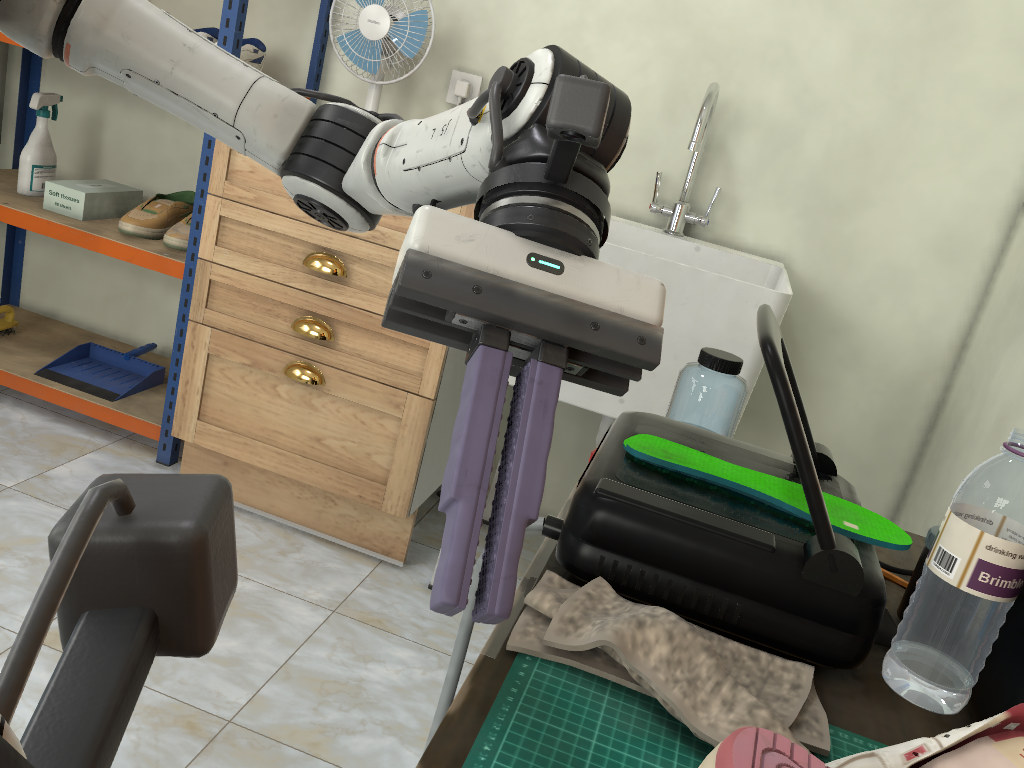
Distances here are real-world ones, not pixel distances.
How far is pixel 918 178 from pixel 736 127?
1.435ft

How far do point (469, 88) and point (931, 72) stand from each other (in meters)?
1.094

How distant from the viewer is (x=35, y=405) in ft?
8.110

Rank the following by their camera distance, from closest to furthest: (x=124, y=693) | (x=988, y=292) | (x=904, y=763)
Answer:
(x=124, y=693)
(x=904, y=763)
(x=988, y=292)

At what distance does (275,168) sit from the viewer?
739 mm

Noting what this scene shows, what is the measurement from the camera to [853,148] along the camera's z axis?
2176 mm

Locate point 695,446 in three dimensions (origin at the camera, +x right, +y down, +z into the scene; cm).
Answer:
(17.7, 6.0, 89.0)

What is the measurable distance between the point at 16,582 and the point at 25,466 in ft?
1.633

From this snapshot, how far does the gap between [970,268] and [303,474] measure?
1.626 metres

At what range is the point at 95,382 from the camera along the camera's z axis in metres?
2.453

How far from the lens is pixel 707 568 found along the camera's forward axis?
0.705 m

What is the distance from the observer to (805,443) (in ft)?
2.232

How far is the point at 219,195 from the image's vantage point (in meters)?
1.978

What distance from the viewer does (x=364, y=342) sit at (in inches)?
77.92

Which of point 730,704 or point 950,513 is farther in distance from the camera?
point 950,513

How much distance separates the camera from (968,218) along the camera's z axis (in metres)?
2.148

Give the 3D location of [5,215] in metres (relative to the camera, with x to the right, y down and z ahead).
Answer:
(-1.255, -0.418, 2.283)

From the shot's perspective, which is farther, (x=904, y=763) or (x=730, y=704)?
(x=730, y=704)

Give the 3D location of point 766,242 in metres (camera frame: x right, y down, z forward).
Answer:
(0.628, -0.349, 2.273)

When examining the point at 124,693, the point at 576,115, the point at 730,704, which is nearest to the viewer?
the point at 124,693

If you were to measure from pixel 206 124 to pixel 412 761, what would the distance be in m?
1.178

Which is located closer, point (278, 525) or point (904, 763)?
point (904, 763)

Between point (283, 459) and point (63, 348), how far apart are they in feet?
3.222
